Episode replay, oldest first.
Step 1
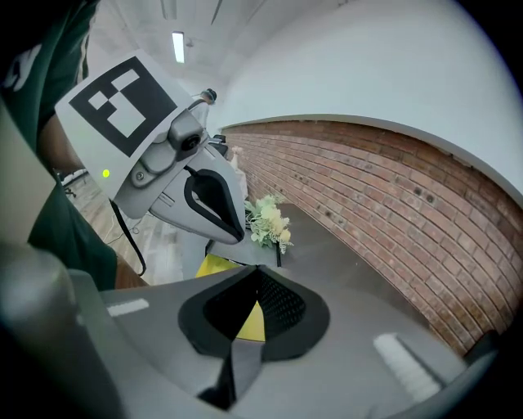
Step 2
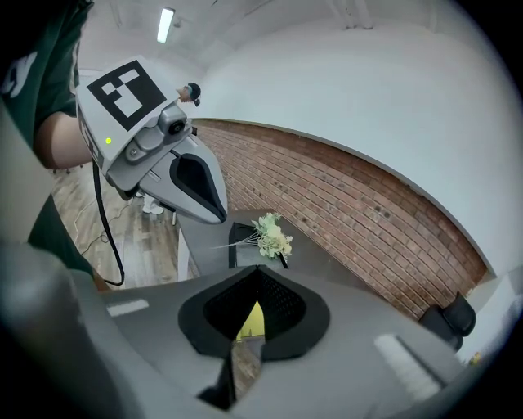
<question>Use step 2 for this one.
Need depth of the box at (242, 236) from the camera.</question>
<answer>49.7 centimetres</answer>
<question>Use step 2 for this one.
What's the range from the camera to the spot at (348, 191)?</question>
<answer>74.2 centimetres</answer>
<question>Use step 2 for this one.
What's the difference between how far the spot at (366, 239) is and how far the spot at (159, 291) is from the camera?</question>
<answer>60.9 centimetres</answer>
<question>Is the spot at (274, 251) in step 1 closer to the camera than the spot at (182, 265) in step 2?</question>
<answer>yes</answer>
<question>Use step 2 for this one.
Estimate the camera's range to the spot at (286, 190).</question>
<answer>106.4 centimetres</answer>
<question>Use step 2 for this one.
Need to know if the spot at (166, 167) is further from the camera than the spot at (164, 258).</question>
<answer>no</answer>
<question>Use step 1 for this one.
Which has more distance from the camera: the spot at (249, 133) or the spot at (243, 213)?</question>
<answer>the spot at (249, 133)</answer>
